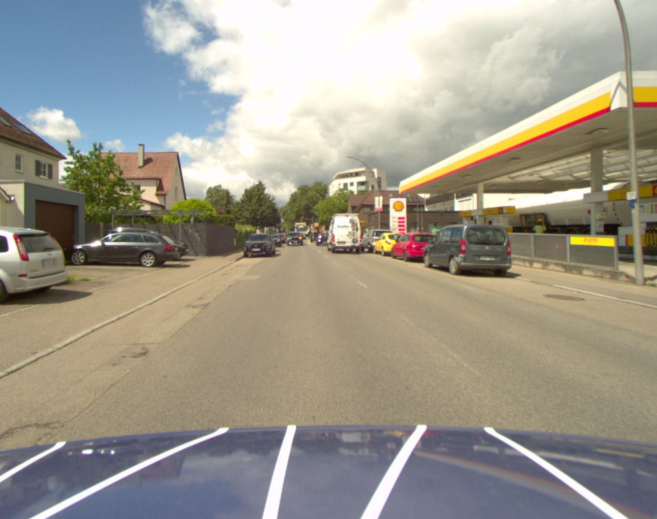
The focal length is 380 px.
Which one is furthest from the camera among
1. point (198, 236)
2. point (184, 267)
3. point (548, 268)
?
point (198, 236)

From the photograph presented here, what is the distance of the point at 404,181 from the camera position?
34.2 m

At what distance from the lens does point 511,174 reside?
2523cm

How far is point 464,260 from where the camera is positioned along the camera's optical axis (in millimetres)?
13133

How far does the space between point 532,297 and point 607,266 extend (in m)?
4.22

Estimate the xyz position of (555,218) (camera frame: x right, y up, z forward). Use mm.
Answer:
(13044, 2459, 23860)

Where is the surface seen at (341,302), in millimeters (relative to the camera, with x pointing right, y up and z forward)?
(224, -985, 9083)

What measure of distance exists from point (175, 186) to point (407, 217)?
84.7 feet

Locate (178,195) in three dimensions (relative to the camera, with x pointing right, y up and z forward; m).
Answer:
(-17.53, 7.36, 42.45)

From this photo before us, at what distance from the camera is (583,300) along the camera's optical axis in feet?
33.6

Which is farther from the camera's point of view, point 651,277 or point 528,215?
point 528,215

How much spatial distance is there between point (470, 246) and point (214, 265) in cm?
1145

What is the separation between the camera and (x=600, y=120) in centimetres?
1268

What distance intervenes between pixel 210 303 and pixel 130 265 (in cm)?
957

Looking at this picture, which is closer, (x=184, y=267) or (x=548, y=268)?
(x=548, y=268)

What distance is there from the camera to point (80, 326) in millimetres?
6685

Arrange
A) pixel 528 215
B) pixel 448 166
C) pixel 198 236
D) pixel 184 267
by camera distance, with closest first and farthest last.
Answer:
pixel 184 267 → pixel 198 236 → pixel 448 166 → pixel 528 215

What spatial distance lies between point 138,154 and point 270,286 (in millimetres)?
37464

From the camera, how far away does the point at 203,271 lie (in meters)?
15.9

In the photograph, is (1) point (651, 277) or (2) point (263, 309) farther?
(1) point (651, 277)

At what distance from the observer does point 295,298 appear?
9.49 metres

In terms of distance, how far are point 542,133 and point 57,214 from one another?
2045 centimetres

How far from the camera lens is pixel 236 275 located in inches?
587
